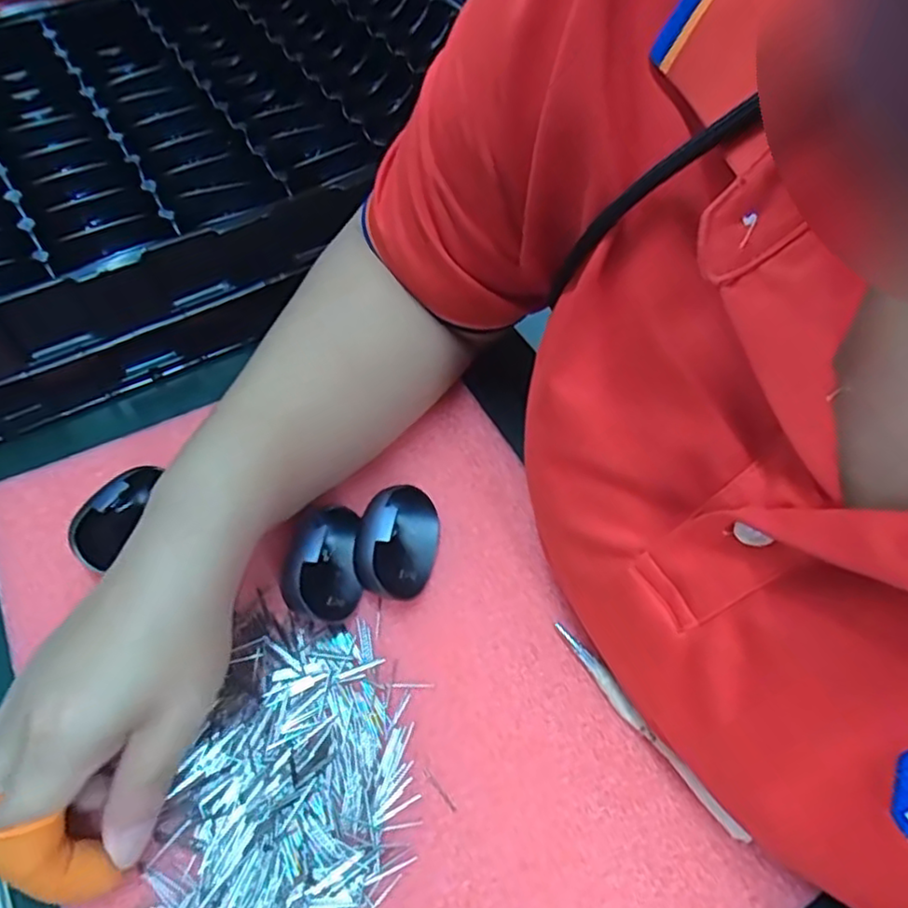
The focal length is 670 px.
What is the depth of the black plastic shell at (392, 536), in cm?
32.8
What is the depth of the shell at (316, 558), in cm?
31.9
